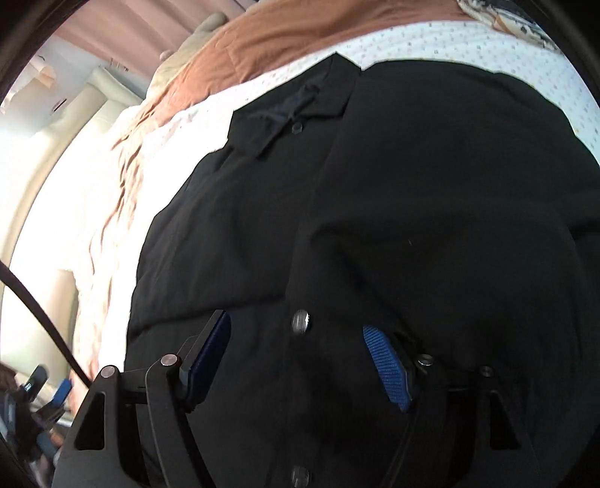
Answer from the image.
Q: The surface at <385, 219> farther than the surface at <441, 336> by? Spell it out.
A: three centimetres
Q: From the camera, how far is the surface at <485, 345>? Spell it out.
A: eight centimetres
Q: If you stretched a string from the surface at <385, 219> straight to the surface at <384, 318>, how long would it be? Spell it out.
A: six centimetres
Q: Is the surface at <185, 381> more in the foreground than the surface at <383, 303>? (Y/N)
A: Y
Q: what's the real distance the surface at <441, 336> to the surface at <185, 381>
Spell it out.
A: twelve centimetres
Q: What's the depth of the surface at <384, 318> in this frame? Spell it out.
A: twelve centimetres
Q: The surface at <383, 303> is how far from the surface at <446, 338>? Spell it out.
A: four centimetres
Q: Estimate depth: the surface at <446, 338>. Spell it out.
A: ten centimetres
